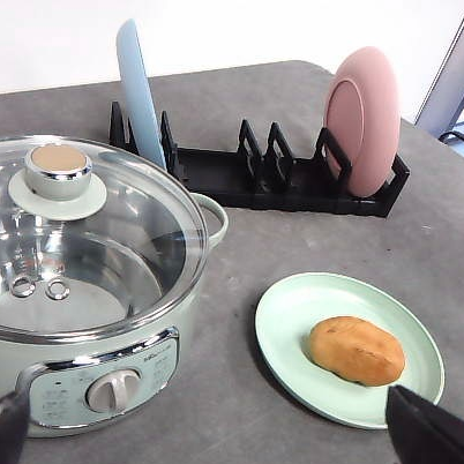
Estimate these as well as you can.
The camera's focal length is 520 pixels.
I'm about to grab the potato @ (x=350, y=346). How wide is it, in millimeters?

61 millimeters

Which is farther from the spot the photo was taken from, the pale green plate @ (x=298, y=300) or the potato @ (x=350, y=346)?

the pale green plate

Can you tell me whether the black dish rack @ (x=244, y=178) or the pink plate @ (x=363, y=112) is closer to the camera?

the pink plate

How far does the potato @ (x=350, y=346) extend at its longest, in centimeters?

9.4 centimeters

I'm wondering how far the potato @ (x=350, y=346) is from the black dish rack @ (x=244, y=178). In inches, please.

13.6 inches

